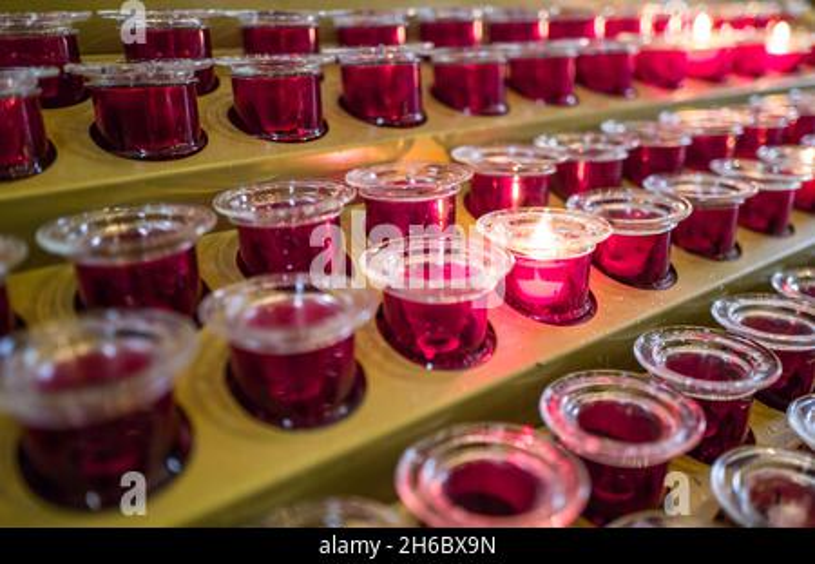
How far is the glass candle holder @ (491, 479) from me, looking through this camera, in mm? I'd estimate 425 millimetres.
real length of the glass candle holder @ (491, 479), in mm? Around 74 millimetres, longest side.
